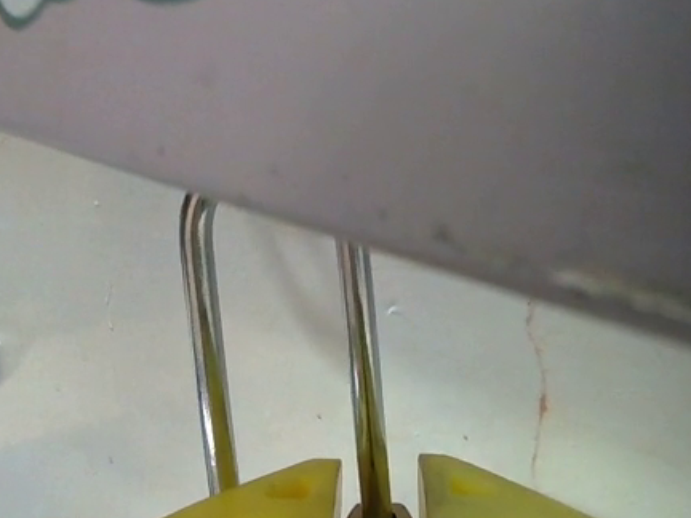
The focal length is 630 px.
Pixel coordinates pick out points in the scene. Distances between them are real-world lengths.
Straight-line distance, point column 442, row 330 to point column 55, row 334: fifteen centimetres.
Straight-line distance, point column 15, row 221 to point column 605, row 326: nineteen centimetres.
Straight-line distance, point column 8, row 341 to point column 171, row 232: eleven centimetres.
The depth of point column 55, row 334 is twenty centimetres.
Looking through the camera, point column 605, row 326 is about nine centimetres away.
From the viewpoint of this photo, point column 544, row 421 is ten centimetres away.
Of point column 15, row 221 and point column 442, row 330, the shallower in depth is point column 442, row 330.
